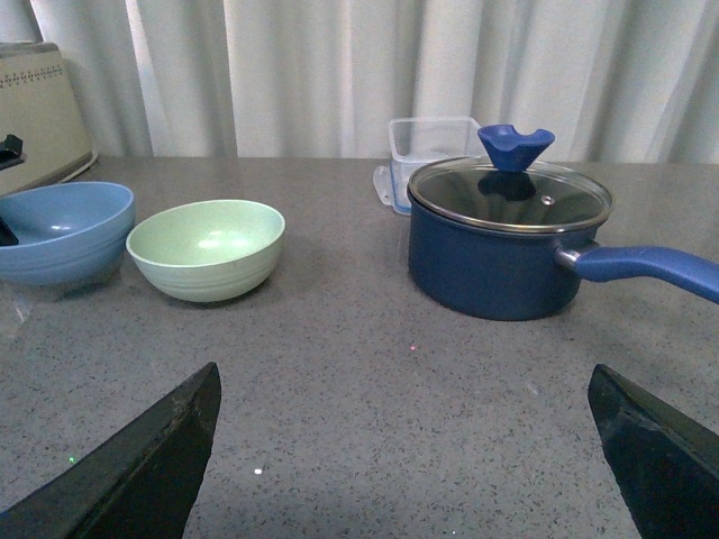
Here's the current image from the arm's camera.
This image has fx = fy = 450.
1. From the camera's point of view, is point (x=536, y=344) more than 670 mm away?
no
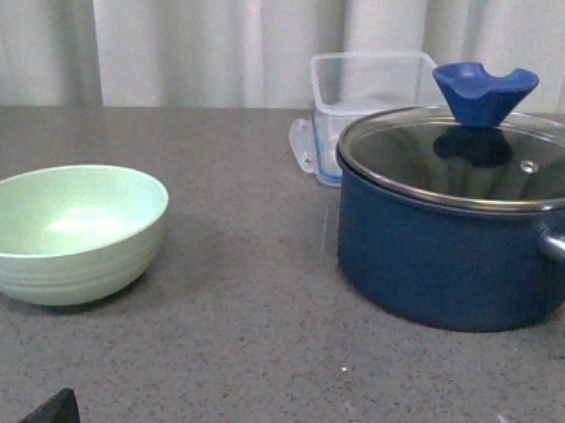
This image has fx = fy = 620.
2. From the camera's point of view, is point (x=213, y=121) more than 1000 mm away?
no
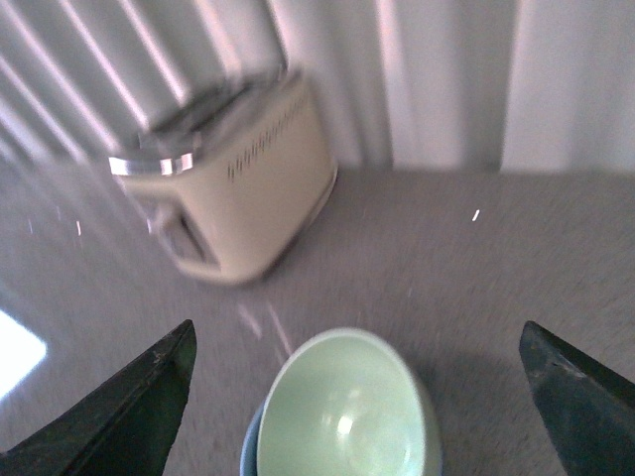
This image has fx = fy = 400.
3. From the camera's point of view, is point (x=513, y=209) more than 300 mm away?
yes
